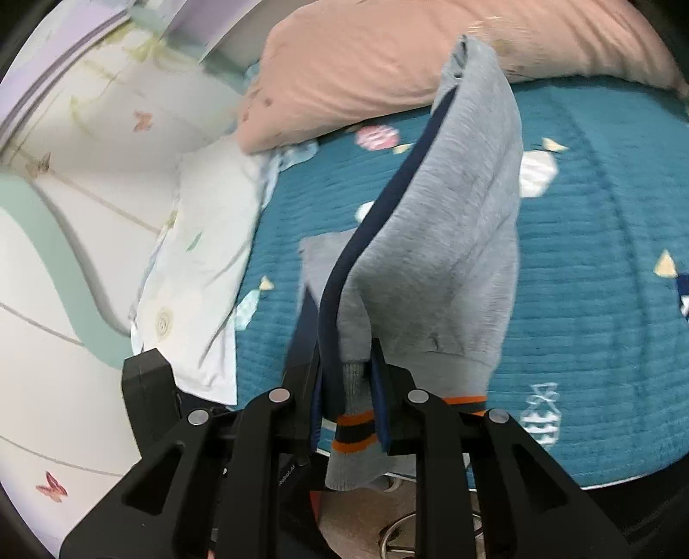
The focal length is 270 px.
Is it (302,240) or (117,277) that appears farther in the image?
(117,277)

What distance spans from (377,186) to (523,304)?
27.1 centimetres

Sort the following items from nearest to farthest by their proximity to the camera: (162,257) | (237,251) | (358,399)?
(358,399) < (237,251) < (162,257)

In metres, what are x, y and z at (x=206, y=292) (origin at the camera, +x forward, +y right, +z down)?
(0.493, -0.281, 0.023)

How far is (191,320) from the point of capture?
479mm

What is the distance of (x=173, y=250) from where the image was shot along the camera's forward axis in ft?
1.949

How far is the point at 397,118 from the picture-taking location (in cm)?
40.8

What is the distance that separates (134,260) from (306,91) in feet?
2.128

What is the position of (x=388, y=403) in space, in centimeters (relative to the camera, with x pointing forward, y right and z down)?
(7.5, 1.4, 3.8)

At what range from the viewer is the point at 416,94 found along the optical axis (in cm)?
32.7

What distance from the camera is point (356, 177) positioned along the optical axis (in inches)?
16.50

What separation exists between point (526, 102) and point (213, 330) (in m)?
0.688

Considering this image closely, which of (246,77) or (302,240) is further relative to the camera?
(246,77)

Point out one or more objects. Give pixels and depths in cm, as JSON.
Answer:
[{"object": "pink pillow", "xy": [388, 64], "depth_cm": 29.7}]

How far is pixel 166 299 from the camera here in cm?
52.5

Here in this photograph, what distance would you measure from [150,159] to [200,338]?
0.618 metres

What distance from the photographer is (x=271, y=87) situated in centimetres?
40.4

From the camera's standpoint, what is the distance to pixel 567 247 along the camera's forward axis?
19.8 centimetres
